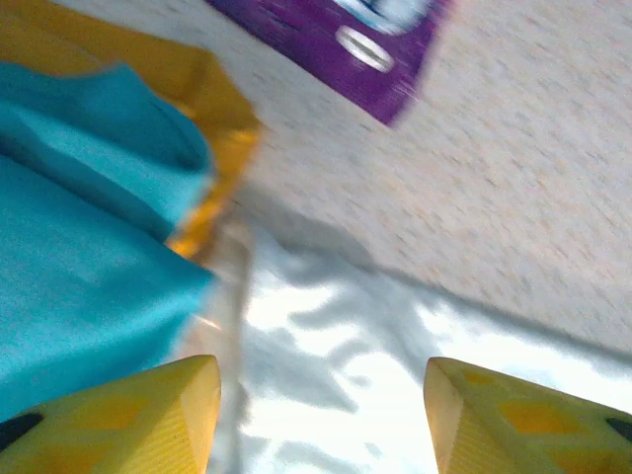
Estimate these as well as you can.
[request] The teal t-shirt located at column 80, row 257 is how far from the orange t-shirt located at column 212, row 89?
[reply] about 9 centimetres
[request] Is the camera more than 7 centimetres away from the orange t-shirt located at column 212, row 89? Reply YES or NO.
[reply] YES
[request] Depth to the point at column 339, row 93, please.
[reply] about 18 centimetres
